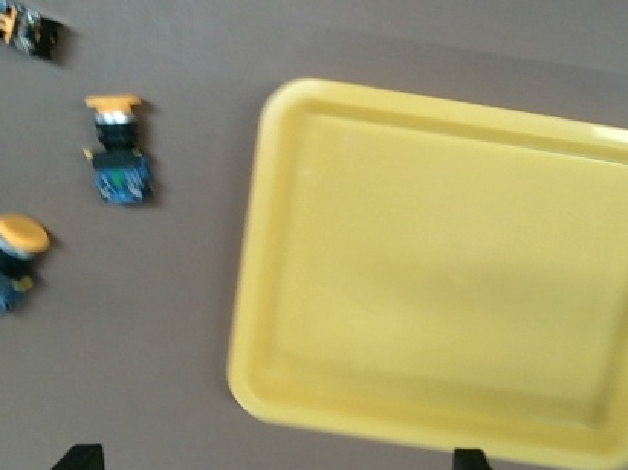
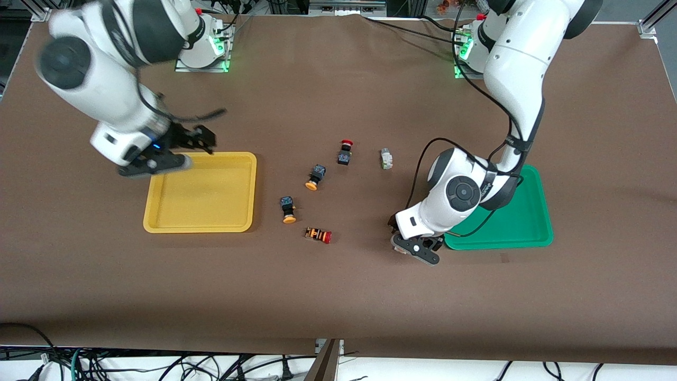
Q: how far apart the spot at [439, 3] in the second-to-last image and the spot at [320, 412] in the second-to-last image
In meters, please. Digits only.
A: 0.325
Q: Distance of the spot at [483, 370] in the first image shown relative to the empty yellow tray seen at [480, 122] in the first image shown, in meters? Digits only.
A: 0.200
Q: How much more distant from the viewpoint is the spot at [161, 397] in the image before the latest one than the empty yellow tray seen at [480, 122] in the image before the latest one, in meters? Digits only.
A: 0.075
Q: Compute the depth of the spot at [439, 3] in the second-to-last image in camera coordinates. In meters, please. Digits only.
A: 0.428
